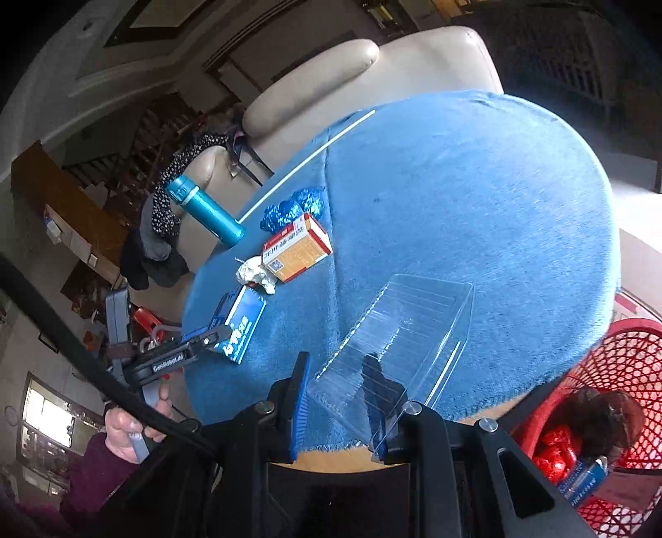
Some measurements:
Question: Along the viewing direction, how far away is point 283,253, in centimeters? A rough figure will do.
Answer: around 32 cm

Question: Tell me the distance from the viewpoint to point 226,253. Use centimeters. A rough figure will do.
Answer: around 59 cm

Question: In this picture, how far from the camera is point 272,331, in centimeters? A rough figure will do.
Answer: around 31 cm

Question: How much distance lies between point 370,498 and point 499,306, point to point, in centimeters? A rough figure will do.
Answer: around 18 cm

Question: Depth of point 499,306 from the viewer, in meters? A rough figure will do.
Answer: around 0.17 m

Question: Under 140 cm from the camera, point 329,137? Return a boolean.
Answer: true

